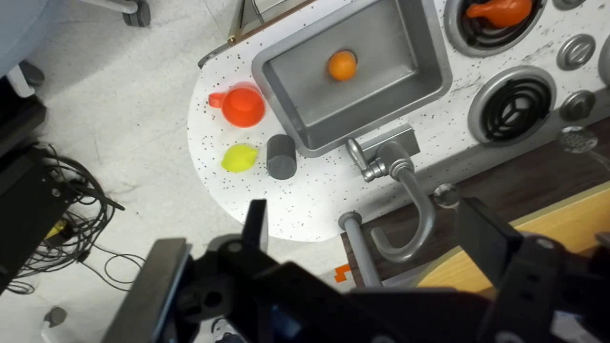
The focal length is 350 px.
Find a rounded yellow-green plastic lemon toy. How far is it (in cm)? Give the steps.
Location: (239, 157)
Edges: (224, 155), (254, 162)
Size in the image = √((254 − 224)² + (162 − 155)²) = 31 px
Physical size ≈ 4.7 cm
Distance from the camera = focal length × physical size ÷ size in the image = 350 × 4.7 ÷ 31 = 53.1 cm
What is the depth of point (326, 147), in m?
0.525
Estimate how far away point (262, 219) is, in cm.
13.3
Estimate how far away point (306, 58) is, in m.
0.520
